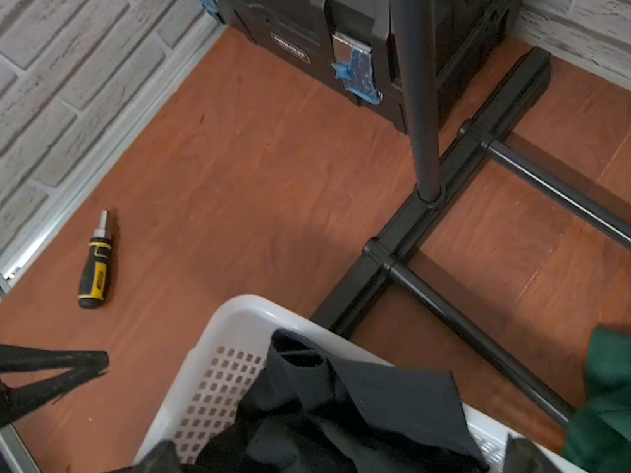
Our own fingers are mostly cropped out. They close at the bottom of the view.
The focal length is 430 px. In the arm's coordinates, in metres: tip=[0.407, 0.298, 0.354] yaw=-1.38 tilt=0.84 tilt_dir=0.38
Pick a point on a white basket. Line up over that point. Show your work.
White basket: pixel (221, 367)
Where the gripper would land: (412, 414)
Error right in the picture ≈ -0.171 m
Error up in the picture ≈ 0.033 m
Picture right, in the arm's axes = (cos(yaw), sin(yaw)) = (cos(-1.38), sin(-1.38)) = (0.190, -0.982)
Picture up, in the arm's axes = (-sin(yaw), cos(yaw)) = (0.982, 0.190)
Move = error right × picture right + error up × picture up = -0.171 × (0.190, -0.982) + 0.033 × (0.982, 0.190) = (0.000, 0.174) m
Goal = tip + move = (0.407, 0.298) + (0.000, 0.174) = (0.407, 0.472) m
Length of the move = √(0.000² + 0.174²) = 0.174 m
Lined up already (within 0.02 m)? 0.174 ≥ 0.02, so no
